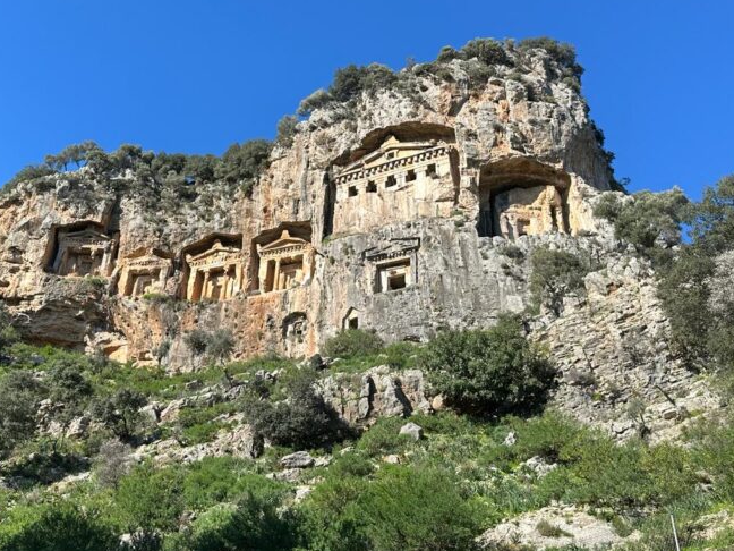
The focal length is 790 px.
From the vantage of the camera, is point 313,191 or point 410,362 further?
point 313,191

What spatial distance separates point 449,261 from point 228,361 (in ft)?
38.3

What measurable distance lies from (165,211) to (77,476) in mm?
24289

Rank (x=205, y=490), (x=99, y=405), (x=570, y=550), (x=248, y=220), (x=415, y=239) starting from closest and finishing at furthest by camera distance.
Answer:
(x=570, y=550)
(x=205, y=490)
(x=99, y=405)
(x=415, y=239)
(x=248, y=220)

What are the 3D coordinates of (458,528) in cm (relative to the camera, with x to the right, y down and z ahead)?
(171, 483, 1562)

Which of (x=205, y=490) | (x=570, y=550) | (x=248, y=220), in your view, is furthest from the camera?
(x=248, y=220)

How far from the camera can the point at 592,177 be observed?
135 ft

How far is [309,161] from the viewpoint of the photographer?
43.0m

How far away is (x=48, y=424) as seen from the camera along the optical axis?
94.9ft

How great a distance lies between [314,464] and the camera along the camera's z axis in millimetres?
22698

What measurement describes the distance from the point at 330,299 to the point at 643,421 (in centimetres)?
1815

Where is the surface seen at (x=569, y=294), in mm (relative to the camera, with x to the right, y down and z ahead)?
(7664, 677, 31172)

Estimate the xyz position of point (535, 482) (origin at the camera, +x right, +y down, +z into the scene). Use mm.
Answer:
(3865, 4786, 19088)

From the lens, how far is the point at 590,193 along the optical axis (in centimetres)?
3896

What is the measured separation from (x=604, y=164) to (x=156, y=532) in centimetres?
3427

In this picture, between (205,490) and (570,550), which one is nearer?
(570,550)

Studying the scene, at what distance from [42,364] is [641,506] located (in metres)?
29.2

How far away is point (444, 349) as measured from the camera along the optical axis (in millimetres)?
25656

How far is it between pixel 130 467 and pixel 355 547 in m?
10.3

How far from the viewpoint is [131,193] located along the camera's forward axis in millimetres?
46824

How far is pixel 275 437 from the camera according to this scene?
80.7ft

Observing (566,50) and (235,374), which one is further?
(566,50)

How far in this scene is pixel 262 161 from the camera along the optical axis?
46012 mm
